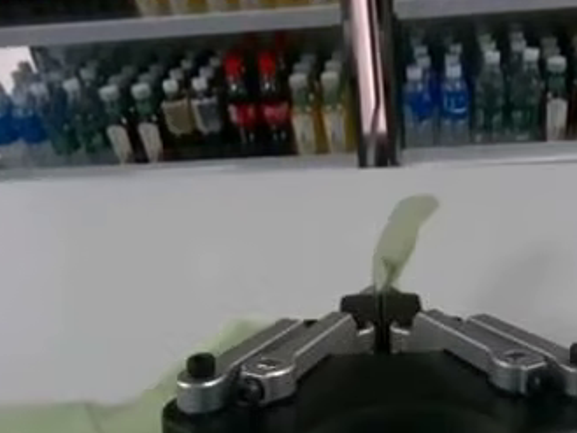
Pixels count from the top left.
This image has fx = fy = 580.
Which lies at the greater depth: pixel (71,160) or pixel (4,195)? -> Pixel (71,160).
Does pixel (346,104) fall at a range of less than 2.2 metres from the camera? (Y/N) -> Y.
what depth is pixel (49,104) at -> Around 1.36 metres.
